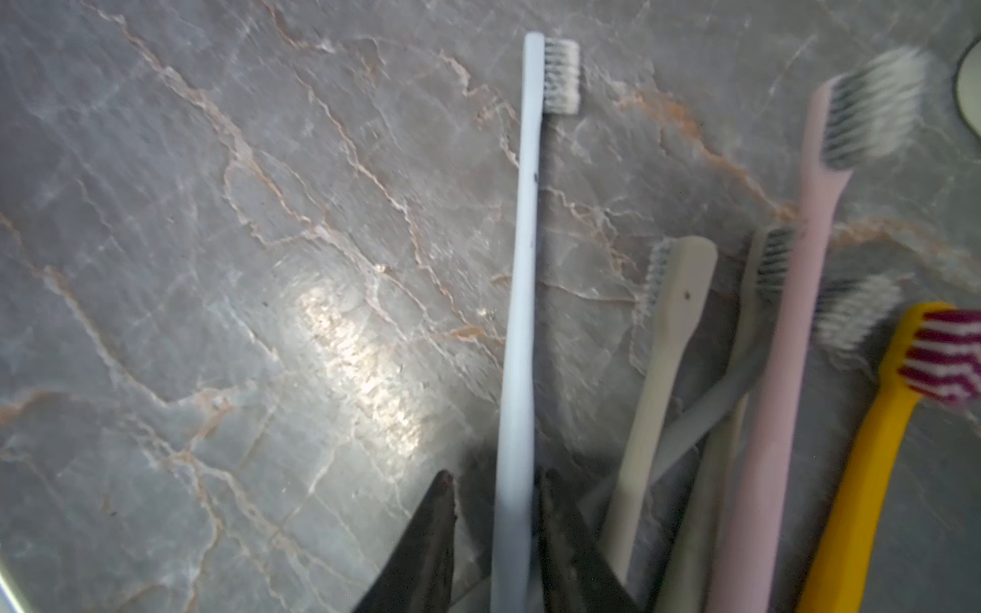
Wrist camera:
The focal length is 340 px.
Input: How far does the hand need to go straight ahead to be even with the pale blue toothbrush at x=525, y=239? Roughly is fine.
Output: around 3 cm
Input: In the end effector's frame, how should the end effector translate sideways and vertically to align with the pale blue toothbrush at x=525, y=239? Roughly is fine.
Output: right 1 cm, then up 6 cm
